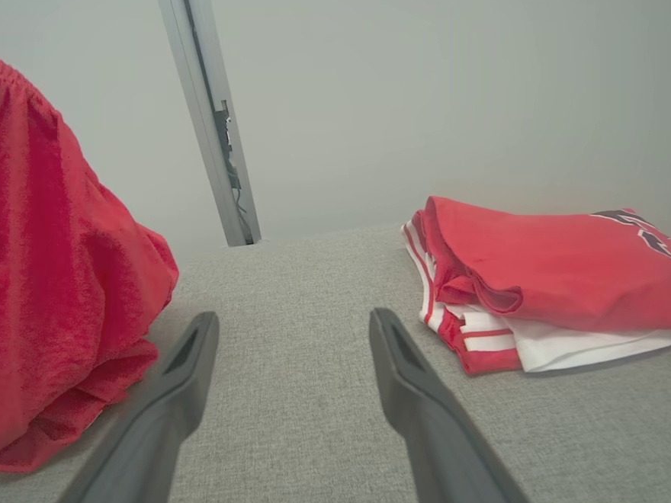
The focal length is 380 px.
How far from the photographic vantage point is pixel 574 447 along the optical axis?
18.5cm

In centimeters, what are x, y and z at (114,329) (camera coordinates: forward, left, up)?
(19.6, 12.5, -4.4)

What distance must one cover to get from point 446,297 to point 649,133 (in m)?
0.749

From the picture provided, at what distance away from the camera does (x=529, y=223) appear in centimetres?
33.5

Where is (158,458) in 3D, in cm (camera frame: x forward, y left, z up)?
(6.1, 3.2, -3.7)

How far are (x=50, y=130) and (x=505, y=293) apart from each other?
255 millimetres

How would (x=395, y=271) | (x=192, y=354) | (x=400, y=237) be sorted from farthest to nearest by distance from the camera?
(x=400, y=237) > (x=395, y=271) > (x=192, y=354)

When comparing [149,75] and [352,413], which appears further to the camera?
[149,75]

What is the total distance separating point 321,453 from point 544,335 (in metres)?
0.145

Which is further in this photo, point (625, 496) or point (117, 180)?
point (117, 180)

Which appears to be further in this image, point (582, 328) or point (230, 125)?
point (230, 125)

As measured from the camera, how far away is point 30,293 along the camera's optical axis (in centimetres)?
16.5

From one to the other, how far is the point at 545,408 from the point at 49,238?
0.885ft

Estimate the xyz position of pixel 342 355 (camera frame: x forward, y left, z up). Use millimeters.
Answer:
(246, -5, -69)

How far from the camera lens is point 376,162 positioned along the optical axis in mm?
718

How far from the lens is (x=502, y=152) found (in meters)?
0.745

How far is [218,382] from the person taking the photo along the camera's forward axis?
229mm

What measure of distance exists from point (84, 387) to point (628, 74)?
3.000ft

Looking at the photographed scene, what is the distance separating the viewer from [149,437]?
6.2cm

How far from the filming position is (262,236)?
749mm

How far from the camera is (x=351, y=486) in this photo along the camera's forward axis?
0.170 m

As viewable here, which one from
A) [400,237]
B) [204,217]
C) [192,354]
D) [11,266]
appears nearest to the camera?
[192,354]

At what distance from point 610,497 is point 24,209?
29.5cm
